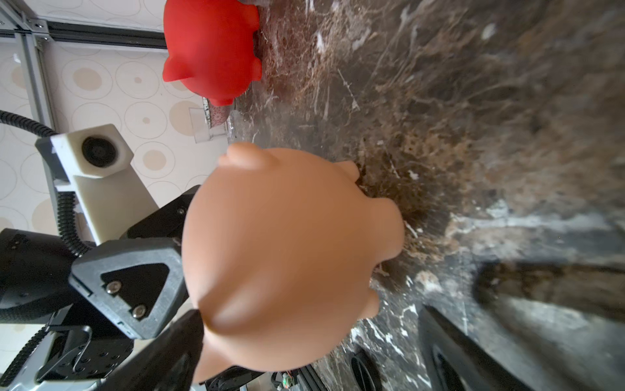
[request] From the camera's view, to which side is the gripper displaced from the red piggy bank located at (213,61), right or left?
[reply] right
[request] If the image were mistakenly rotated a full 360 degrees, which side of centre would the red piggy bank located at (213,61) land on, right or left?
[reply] left
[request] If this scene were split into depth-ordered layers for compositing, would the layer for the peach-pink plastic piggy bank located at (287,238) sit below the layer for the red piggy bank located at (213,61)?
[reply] no
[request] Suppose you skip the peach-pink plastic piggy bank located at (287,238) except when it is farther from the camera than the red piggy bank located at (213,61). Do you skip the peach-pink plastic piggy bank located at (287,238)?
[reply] yes
